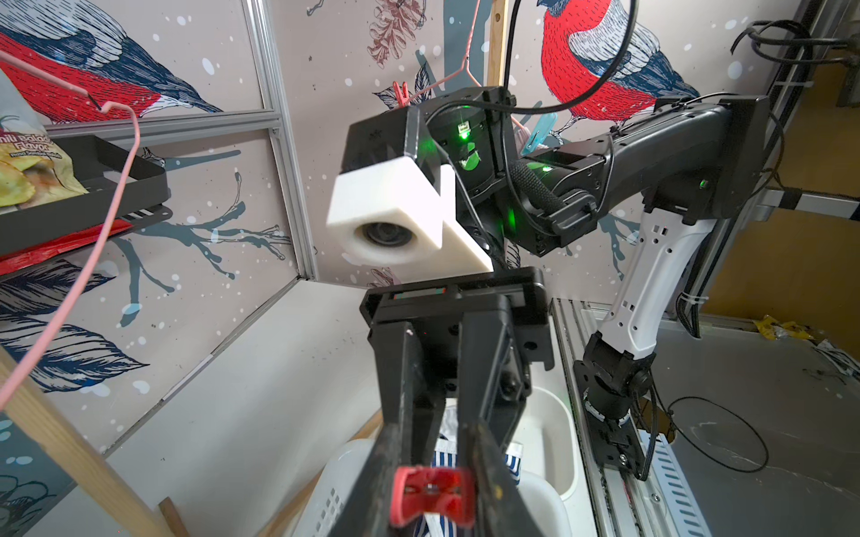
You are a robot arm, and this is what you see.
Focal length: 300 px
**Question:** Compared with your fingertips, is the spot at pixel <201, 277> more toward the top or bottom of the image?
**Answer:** top

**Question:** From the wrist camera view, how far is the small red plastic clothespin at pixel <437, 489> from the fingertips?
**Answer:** around 0.018 m

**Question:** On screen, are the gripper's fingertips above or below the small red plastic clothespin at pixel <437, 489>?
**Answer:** above

